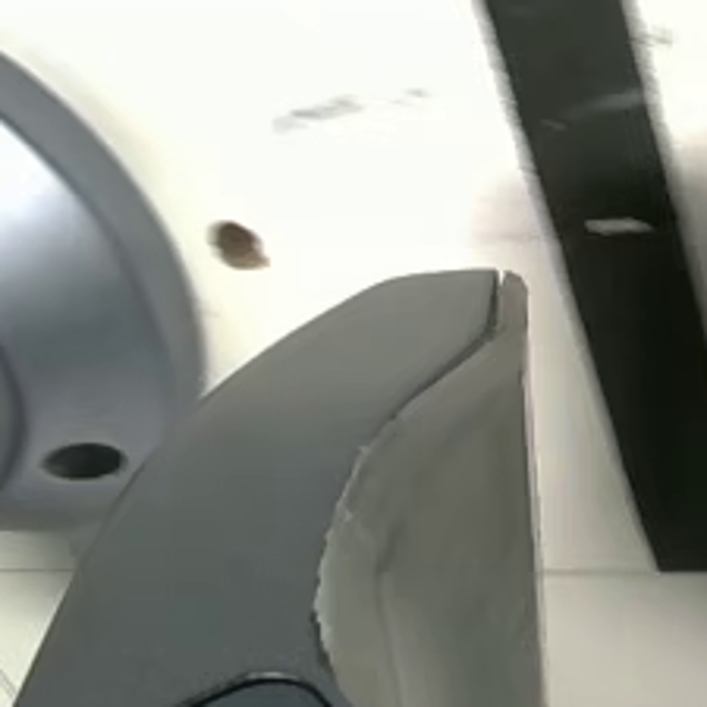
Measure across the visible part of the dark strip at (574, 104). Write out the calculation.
Real span ≈ 1.9 cm
Edge pixels: (516, 123), (645, 83)
Span in pixels = √((645 - 516)² + (123 - 83)²) = 135 px
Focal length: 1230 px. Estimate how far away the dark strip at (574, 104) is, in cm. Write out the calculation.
Depth = focal length · real span / span in pixels = 1230 · 1.9 / 135 = 17.3 cm
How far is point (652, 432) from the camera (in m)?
0.196
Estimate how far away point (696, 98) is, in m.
0.160
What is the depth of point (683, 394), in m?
0.190
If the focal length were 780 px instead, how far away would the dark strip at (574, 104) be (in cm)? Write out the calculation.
Depth = focal length · real span / span in pixels = 780 · 1.9 / 135 = 11.0 cm
